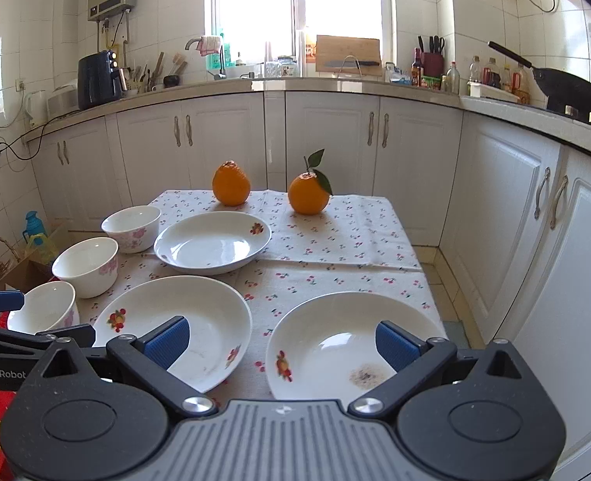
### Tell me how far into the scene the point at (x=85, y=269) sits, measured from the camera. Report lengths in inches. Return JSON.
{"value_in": 14.3}

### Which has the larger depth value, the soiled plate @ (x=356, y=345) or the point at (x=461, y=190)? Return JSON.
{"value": "point at (x=461, y=190)"}

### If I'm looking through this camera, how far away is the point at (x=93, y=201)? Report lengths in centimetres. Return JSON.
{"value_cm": 137.4}

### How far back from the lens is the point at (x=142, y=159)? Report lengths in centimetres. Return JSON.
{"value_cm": 123.5}

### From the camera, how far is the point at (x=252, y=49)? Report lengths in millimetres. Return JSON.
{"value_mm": 1420}

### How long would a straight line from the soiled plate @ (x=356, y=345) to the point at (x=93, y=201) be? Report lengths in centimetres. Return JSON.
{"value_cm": 167.4}

